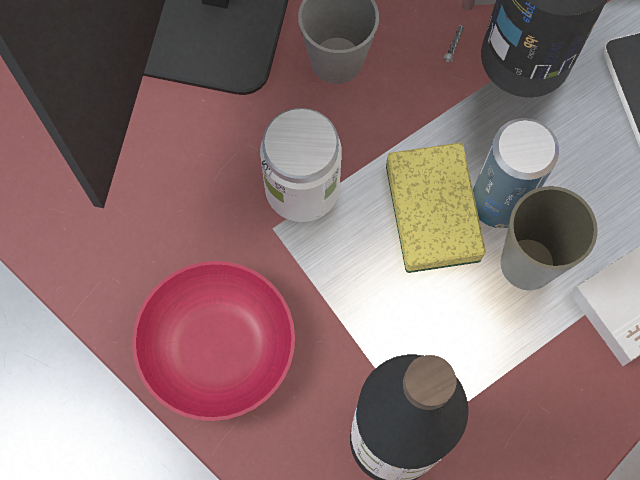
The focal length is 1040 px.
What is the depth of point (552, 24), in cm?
85.9
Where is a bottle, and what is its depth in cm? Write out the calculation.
Position in the image: (408, 417)
Edges: (354, 416), (467, 416)
Apparent size = 467 - 354 = 113 px
True size ~ 7.7 cm
Depth = focal length * true size / apparent size = 1040 * 7.7 / 113 = 70.9 cm
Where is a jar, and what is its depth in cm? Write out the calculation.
Position in the image: (301, 164)
Edges: (262, 165), (340, 165)
Apparent size = 340 - 262 = 78 px
True size ~ 6.5 cm
Depth = focal length * true size / apparent size = 1040 * 6.5 / 78 = 86.7 cm
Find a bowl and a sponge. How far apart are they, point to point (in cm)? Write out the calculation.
Bowl: at (213, 340), depth ~ 91.7 cm
Sponge: at (434, 207), depth ~ 92.9 cm
Difference in the image plane ~ 22.8 cm
Depth difference = 92.9 - 91.7 = 1.2 cm
Total distance = sqrt(difference in the image plane**2 + depth difference**2) = sqrt(22.8**2 + 1.2**2) = 22.8 cm
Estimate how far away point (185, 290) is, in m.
0.917
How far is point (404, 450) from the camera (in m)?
0.694
